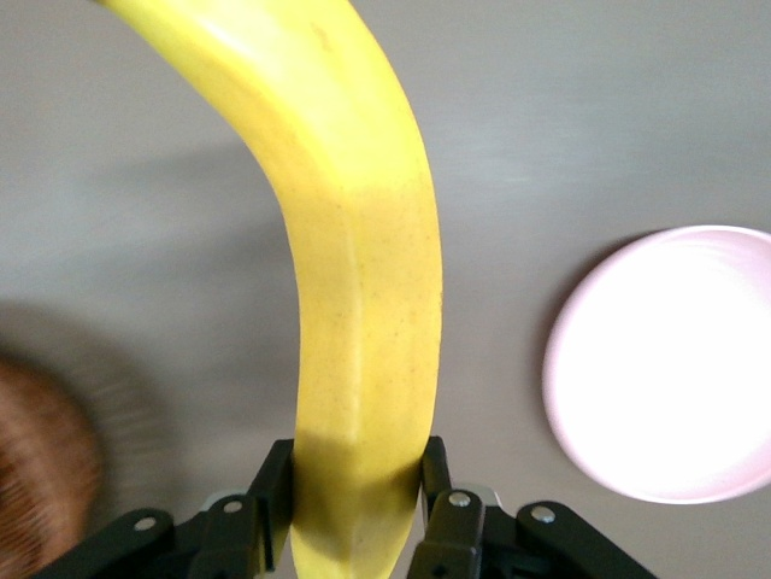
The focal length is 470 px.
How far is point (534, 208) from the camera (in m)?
0.32
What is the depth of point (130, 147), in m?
0.32
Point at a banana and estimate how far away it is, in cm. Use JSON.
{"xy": [293, 71], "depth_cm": 9.3}
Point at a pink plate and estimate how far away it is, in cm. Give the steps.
Location: (657, 367)
Edge pixels: (657, 234), (657, 501)
Size in the image = 501 - 234 = 267 px
True size ≈ 19.3 cm
Distance from the camera = focal length × true size / size in the image = 470 × 19.3 / 267 = 34.0 cm
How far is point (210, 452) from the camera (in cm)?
35.5
